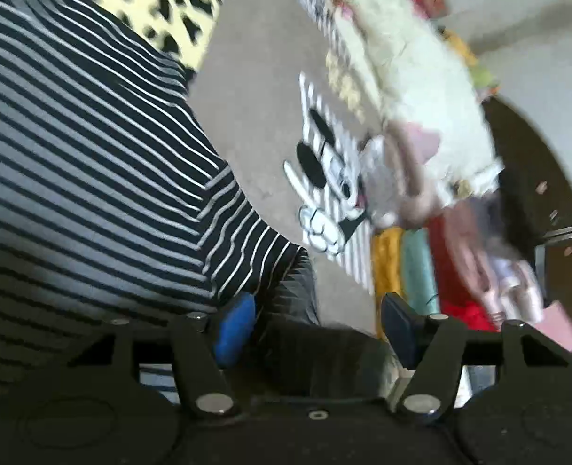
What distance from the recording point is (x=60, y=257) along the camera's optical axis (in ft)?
0.50

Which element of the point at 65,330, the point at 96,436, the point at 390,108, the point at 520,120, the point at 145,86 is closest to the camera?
the point at 96,436

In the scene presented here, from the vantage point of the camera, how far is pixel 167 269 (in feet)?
0.68

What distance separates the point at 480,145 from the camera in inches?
38.17

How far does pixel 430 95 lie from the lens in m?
0.81

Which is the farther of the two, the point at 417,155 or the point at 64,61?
the point at 417,155

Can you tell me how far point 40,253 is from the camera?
0.14m

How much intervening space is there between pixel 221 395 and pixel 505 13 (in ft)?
6.80

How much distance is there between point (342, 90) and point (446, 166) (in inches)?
17.80

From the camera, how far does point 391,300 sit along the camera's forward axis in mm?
127

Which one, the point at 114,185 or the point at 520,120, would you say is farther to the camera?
the point at 520,120

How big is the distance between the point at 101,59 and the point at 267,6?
1.285 ft

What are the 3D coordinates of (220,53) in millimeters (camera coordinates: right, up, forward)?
(-75, 191, 339)

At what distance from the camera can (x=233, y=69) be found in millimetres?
351

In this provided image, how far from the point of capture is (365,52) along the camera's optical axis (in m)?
0.82

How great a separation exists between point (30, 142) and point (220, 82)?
0.22 meters

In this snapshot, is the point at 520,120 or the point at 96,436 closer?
the point at 96,436

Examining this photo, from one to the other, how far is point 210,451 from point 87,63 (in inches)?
8.86

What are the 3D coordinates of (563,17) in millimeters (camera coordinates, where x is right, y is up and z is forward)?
(1499, 1189, 1186)

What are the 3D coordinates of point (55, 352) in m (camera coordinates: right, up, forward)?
(-0.113, -0.058, 0.136)

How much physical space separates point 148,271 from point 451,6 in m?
1.86

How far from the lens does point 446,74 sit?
2.816 feet

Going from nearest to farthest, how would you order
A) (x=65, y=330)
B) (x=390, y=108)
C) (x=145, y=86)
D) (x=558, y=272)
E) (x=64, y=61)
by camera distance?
(x=65, y=330) → (x=64, y=61) → (x=145, y=86) → (x=390, y=108) → (x=558, y=272)
